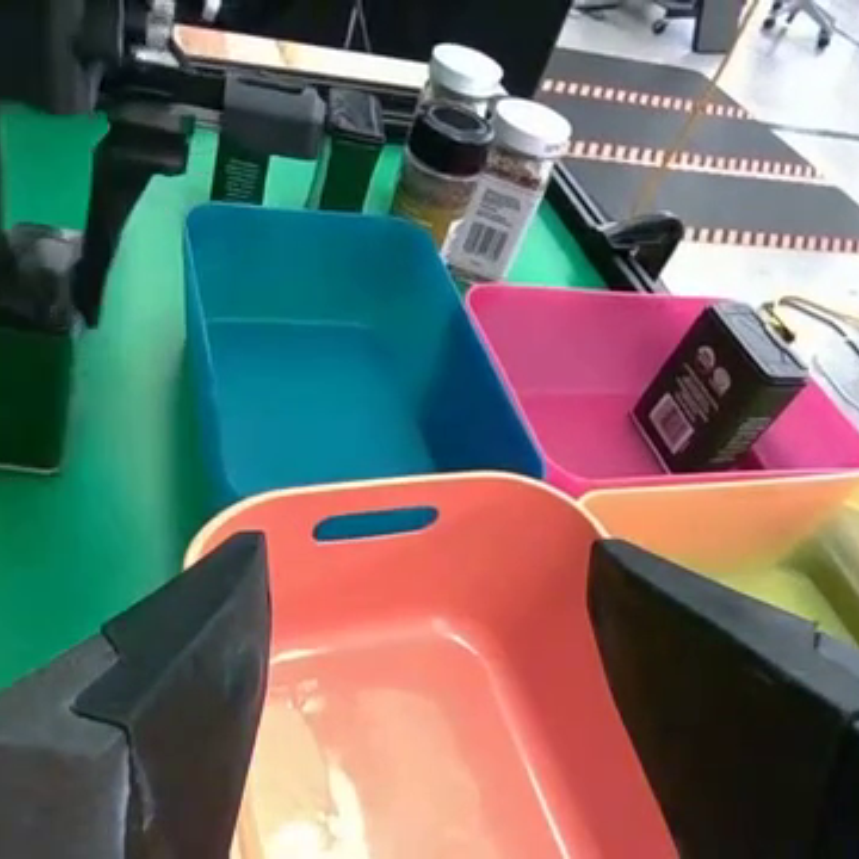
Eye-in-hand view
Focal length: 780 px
the orange tray at (404, 595) depth along approach from the gripper tips (centimetres) = 16.7
the orange tray at (404, 595) up/down offset (gripper frame) (centimetres) = down by 11.0
